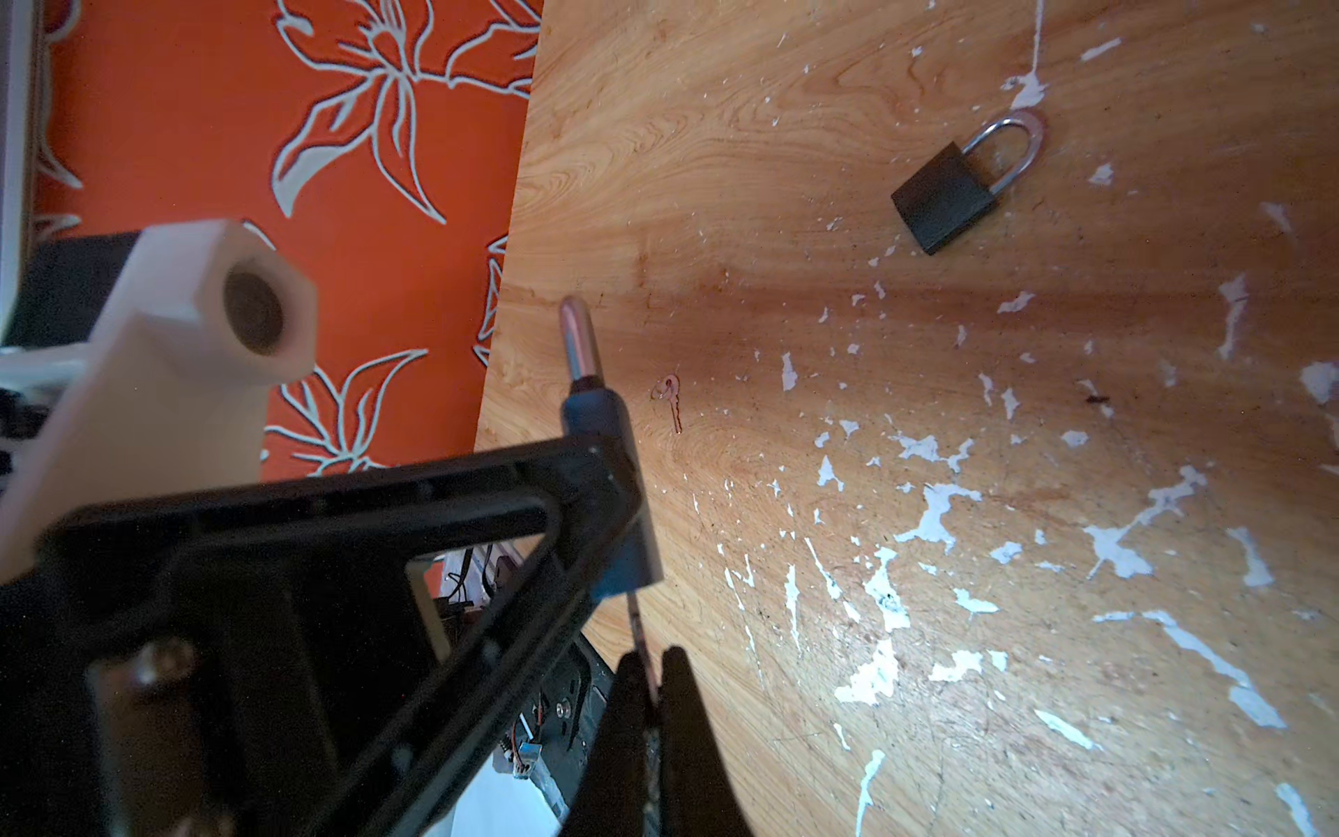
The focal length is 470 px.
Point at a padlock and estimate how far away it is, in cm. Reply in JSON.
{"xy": [941, 201], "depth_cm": 18.9}
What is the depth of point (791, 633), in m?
0.24
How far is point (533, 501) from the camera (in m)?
0.08
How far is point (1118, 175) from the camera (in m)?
0.16
